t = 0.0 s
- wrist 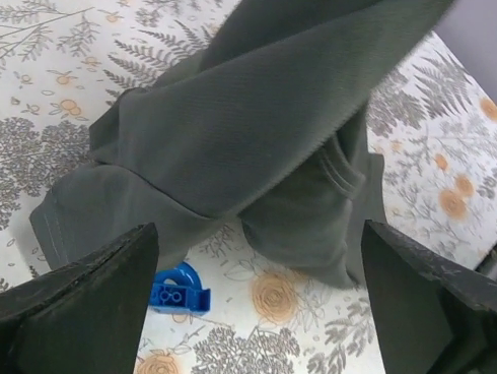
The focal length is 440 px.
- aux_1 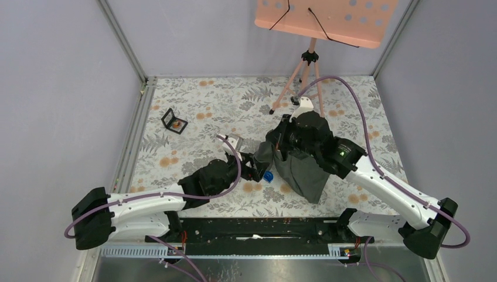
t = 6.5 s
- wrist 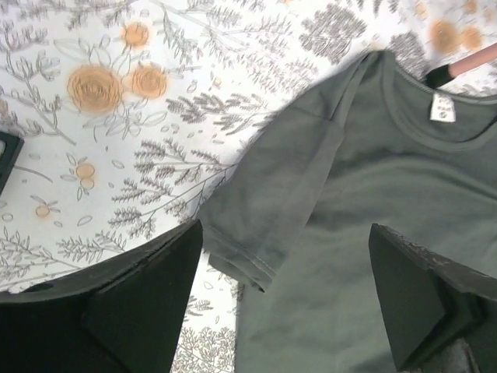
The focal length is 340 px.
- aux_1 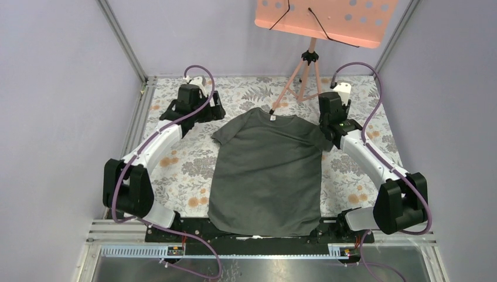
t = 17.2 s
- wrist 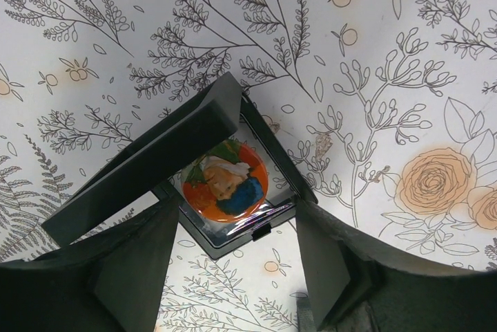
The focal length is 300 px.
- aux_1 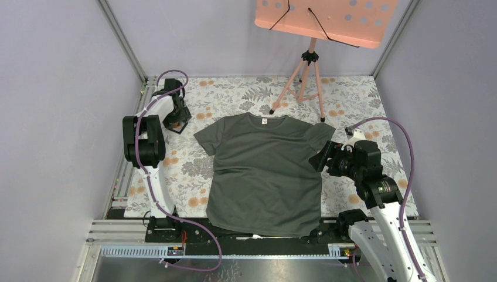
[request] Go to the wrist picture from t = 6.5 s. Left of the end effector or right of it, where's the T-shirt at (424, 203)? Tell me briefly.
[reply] Easy: right.
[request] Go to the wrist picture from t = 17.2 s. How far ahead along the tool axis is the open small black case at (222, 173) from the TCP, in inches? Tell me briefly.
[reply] 0.4 inches or so.
